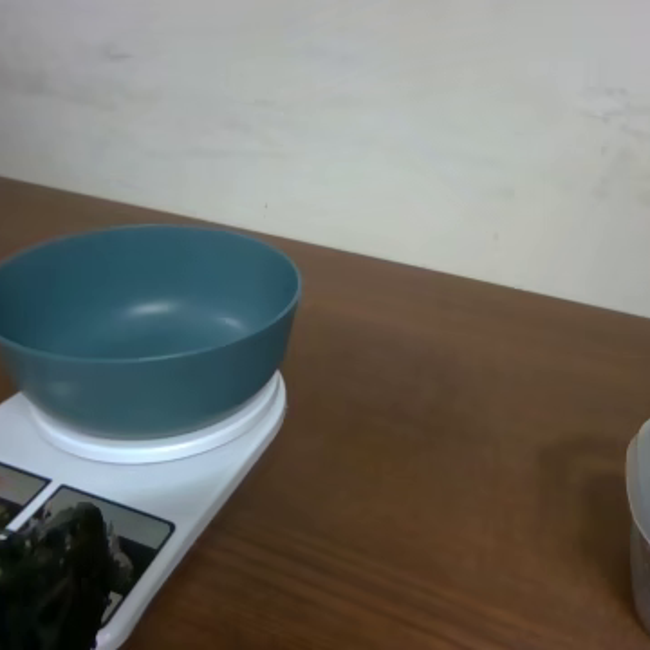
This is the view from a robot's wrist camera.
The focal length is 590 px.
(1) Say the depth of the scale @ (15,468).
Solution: 30.2 cm
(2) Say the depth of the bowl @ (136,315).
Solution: 39.4 cm
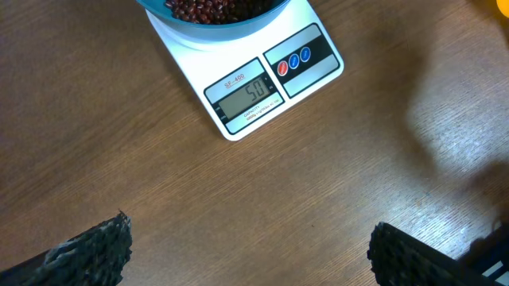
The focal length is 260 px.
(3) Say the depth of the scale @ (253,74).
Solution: 26.9 cm
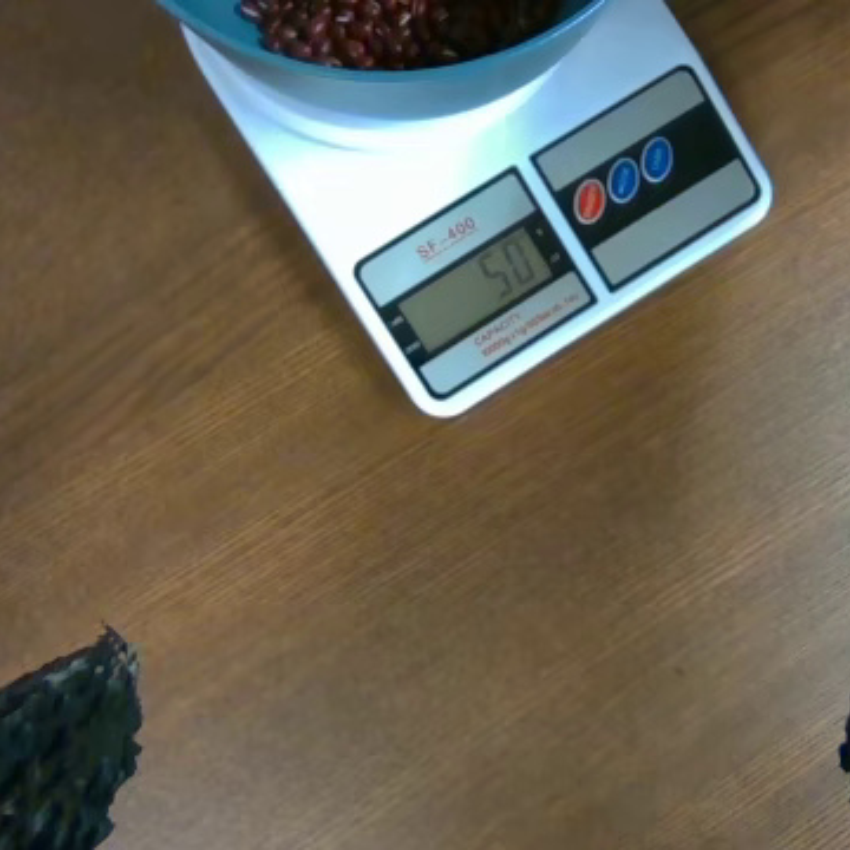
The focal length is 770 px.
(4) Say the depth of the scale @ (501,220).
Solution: 26.9 cm
